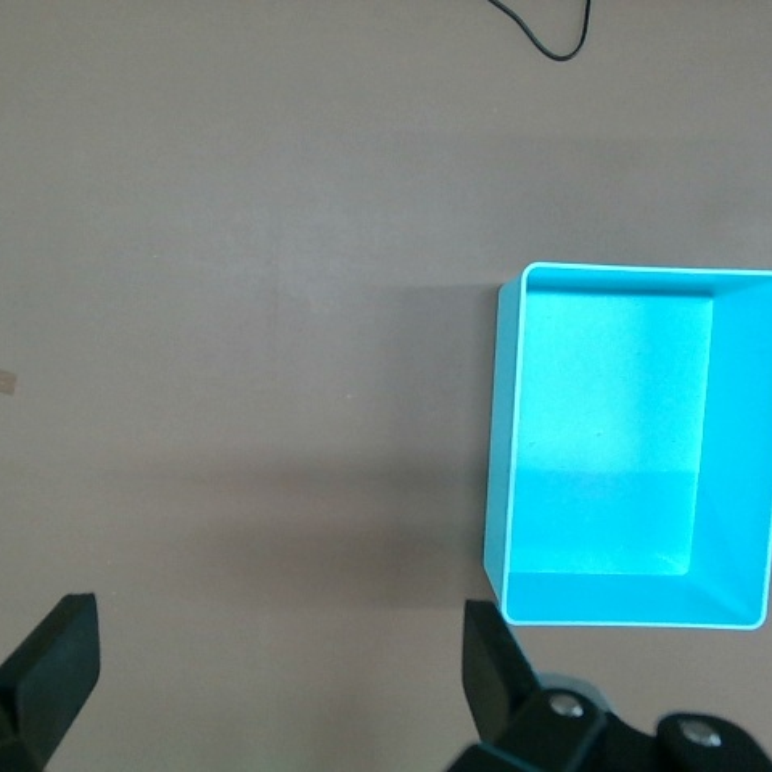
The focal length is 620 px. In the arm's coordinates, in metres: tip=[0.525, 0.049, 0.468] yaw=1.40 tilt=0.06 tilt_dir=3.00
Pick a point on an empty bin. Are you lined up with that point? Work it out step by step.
Empty bin: pixel (504, 467)
Going straight down, the gripper lands at: (313, 420)
Error right in the image ≈ 0.176 m
Error up in the image ≈ -0.038 m
Image right, in the arm's axes = (cos(yaw), sin(yaw)) = (cos(1.40), sin(1.40)) = (0.170, 0.985)
Image up, in the arm's axes = (-sin(yaw), cos(yaw)) = (-0.985, 0.170)
Move = error right · image right + error up · image up = 0.176 · (0.170, 0.985) + (-0.038) · (-0.985, 0.170) = (0.067, 0.167) m
Goal = tip + move = (0.525, 0.049) + (0.067, 0.167) = (0.592, 0.216) m
Distance to move = √(0.067² + 0.167²) = 0.180 m
Lined up (within 0.02 m)? 0.180 ≥ 0.02, so no
